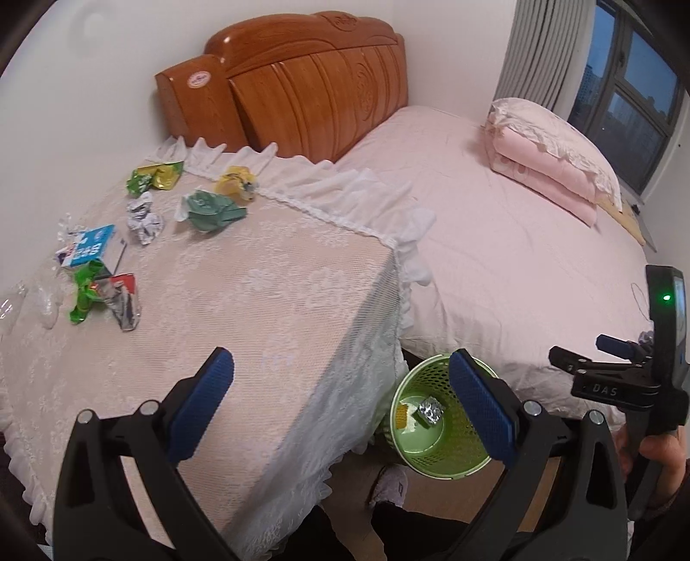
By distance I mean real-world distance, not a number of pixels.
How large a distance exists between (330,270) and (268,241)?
0.082 meters

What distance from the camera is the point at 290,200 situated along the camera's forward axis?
0.328 m

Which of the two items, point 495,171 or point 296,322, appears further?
point 495,171

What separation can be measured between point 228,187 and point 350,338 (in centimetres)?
25.4

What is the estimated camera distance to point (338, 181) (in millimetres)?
322

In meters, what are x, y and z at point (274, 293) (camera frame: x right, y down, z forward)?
(-0.064, 0.012, 0.254)

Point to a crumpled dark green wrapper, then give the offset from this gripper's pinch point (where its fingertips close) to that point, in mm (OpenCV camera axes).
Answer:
[211, 209], offset (-153, -120, 154)

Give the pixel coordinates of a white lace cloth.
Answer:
(276, 302)

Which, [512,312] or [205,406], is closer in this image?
[205,406]

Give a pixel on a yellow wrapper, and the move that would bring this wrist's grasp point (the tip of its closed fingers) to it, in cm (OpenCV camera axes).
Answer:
(235,184), offset (-13.8, -16.4, 18.7)

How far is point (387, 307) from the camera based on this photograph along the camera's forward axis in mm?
315

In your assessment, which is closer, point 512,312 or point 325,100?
point 512,312

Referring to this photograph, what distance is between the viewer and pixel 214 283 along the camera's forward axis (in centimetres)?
26.2

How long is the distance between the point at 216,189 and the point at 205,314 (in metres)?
0.187

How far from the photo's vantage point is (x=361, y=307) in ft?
0.811

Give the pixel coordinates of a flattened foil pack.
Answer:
(104, 298)

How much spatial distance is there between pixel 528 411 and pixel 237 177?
0.364 m

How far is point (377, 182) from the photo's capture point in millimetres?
325

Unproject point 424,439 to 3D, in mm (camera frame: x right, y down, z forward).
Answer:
(243, 455, 641)

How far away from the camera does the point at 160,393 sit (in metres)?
0.192

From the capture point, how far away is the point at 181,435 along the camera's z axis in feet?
0.212
